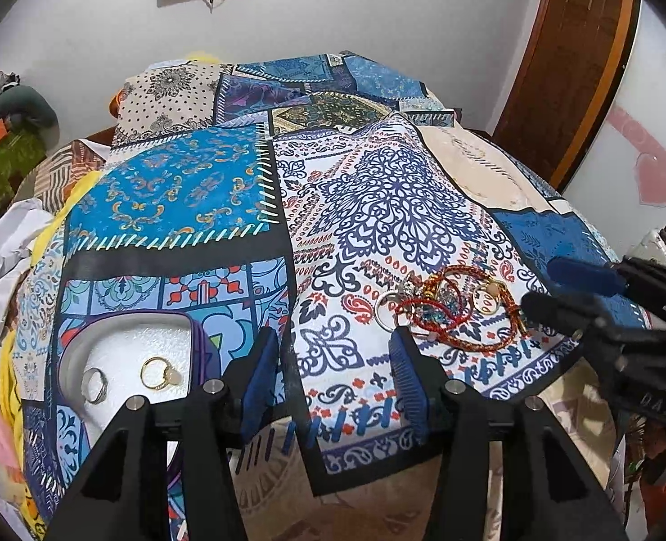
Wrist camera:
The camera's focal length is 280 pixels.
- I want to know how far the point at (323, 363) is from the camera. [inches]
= 4.6
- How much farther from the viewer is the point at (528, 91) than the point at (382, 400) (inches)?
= 46.2
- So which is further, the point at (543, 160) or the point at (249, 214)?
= point at (543, 160)
